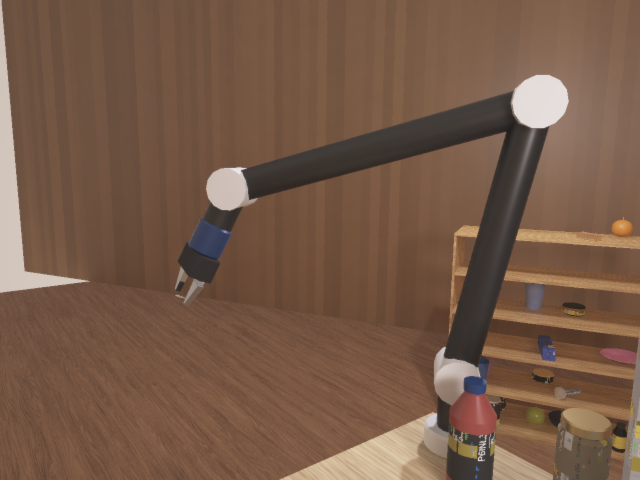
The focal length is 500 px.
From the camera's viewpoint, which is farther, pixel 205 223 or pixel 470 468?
pixel 205 223

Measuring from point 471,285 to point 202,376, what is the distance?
2.04 m

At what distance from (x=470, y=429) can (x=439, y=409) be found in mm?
121

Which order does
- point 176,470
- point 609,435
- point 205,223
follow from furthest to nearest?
point 176,470 > point 205,223 > point 609,435

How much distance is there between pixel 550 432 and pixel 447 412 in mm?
1527

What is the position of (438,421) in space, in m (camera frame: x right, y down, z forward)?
(0.187, 0.286, 0.784)

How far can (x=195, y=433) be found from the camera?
1.98 meters

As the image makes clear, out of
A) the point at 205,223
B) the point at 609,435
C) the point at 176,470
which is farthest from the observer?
the point at 176,470

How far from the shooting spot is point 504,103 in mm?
682

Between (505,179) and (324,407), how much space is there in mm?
1735

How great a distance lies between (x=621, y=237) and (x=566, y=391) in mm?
635

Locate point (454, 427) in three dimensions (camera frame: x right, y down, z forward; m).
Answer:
(0.183, 0.255, 0.677)

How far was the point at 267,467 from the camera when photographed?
69.74 inches

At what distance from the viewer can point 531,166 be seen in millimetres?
687

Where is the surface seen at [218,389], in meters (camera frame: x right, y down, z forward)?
(-0.482, 0.710, 2.362)

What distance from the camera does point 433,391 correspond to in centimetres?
236.8

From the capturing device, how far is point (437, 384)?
0.75 meters

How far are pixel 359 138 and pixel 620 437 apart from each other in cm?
177.8

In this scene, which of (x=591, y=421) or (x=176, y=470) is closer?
(x=591, y=421)

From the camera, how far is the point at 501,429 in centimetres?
202.4

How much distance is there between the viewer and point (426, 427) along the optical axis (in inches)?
31.05

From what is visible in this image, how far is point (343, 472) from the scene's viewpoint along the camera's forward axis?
72.5 cm
